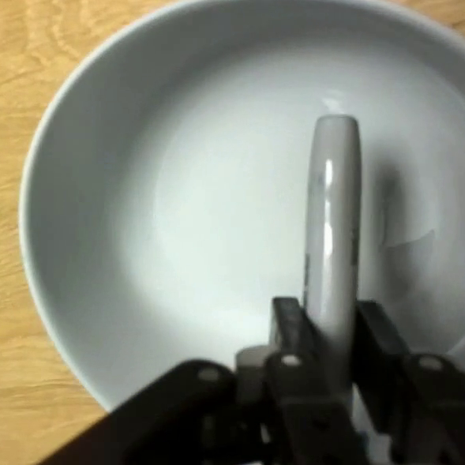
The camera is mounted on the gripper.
- How long is the marker at (x=333, y=198), measured along its longest visible side, in cm? Round it. Digits only.
= 6
- Would the marker at (x=333, y=198) make it through a 3 centimetres-wide passage? Return a boolean.
= true
